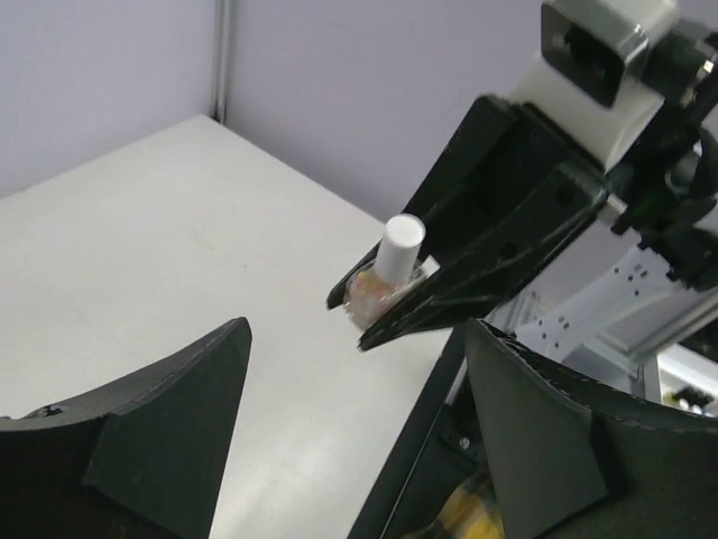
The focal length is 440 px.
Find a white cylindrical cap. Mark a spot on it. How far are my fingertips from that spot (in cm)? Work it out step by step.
Where the fingertips would meet: pixel (356, 327), depth ≈ 14.9 cm
White cylindrical cap: pixel (405, 230), depth ≈ 17.8 cm
Forward = object depth - fingertip depth = 17.8 - 14.9 = 2.9 cm
Right of the fingertips ≈ 1.9 cm
Down from the fingertips ≈ -3.6 cm
Distance = sqrt(forward^2 + right^2 + down^2) = sqrt(2.9^2 + 1.9^2 + (-3.6)^2) = 5.0 cm
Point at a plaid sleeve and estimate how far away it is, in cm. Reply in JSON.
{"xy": [469, 515], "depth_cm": 50.9}
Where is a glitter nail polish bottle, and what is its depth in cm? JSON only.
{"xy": [375, 289], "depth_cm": 20.2}
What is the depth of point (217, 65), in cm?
90.9
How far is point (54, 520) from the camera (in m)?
0.061
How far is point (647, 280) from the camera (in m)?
0.487
